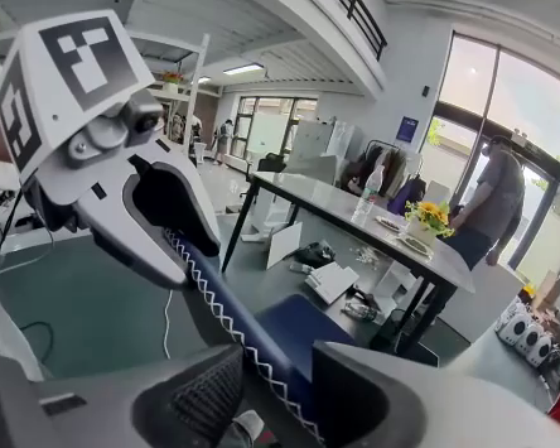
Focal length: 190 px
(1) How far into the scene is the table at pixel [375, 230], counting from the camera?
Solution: 2 ft.
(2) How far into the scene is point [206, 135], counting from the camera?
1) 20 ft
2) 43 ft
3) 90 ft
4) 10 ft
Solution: 1
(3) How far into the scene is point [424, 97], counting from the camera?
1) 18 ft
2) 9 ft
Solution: 2
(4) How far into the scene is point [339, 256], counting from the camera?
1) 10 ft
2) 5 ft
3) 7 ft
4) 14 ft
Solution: 3
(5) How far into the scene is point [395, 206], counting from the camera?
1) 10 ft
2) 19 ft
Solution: 1
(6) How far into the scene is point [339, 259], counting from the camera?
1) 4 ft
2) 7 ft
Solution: 2
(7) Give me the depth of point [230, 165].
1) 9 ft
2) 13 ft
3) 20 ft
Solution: 3
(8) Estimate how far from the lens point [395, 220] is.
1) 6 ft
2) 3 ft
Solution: 2
